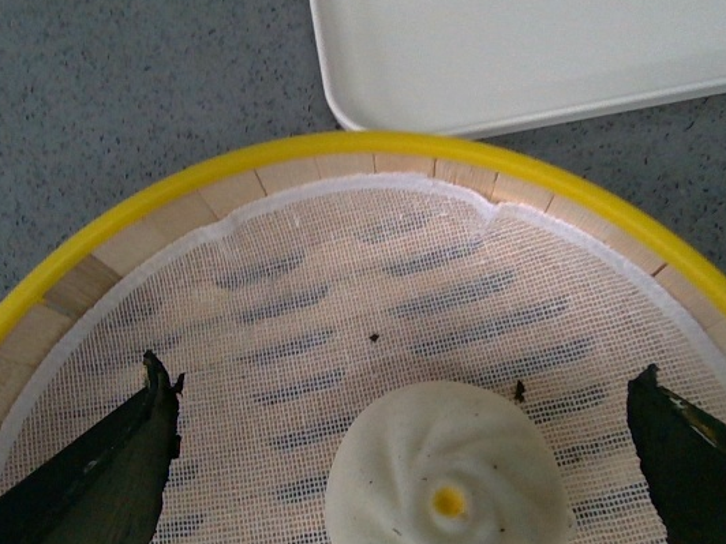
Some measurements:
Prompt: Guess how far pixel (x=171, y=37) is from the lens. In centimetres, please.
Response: Looks like 25.7 cm.

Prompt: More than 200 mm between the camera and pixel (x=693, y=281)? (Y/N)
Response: N.

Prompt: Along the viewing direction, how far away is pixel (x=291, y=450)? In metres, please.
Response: 0.154 m from the camera.

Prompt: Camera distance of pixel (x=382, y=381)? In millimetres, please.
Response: I'd say 159 mm.

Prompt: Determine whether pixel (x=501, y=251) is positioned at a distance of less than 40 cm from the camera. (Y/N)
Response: Y.

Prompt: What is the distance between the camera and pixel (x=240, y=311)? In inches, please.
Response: Roughly 6.7 in from the viewpoint.

